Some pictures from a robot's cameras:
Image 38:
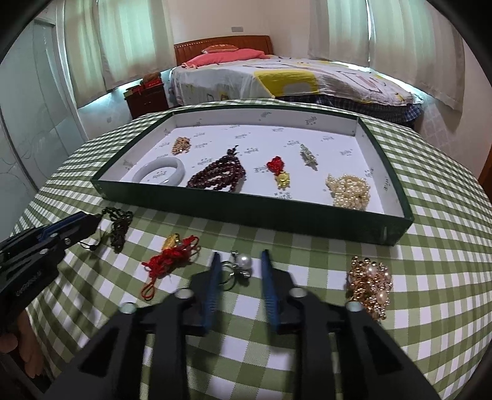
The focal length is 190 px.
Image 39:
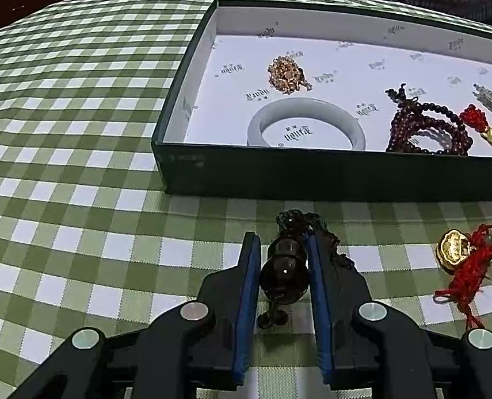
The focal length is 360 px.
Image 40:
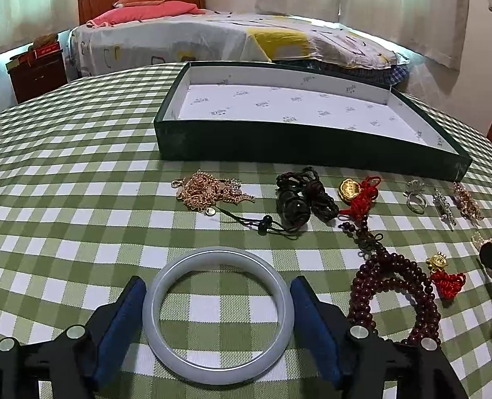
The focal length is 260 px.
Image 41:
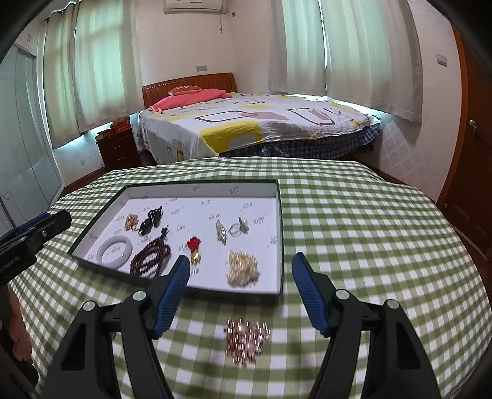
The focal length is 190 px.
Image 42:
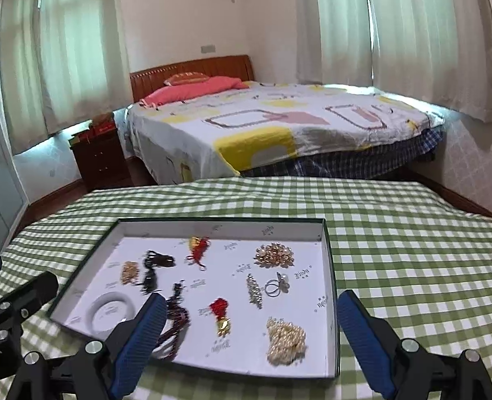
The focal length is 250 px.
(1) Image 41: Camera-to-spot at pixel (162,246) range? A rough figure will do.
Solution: From the lens, the spot at pixel (162,246) is about 25 centimetres away.
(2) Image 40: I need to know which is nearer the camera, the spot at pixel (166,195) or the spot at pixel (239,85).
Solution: Of the spot at pixel (239,85) and the spot at pixel (166,195), the one nearer the lens is the spot at pixel (166,195).
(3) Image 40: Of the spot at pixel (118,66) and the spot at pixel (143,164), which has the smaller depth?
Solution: Of the spot at pixel (118,66) and the spot at pixel (143,164), the one in front from the camera's view is the spot at pixel (143,164).
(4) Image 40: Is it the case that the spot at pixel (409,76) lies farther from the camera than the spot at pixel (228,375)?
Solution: Yes.
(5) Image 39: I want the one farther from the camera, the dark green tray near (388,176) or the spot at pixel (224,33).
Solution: Ranking the dark green tray near (388,176) and the spot at pixel (224,33) by depth, the farther comes out as the spot at pixel (224,33).
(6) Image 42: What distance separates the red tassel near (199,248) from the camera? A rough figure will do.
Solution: Seen from the camera, the red tassel near (199,248) lies at a depth of 33 centimetres.
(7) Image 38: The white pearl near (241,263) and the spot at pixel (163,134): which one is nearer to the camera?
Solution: When the white pearl near (241,263) and the spot at pixel (163,134) are compared by distance to the camera, the closer is the white pearl near (241,263).
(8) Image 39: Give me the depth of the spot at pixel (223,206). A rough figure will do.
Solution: The z-distance from the camera to the spot at pixel (223,206) is 18 centimetres.
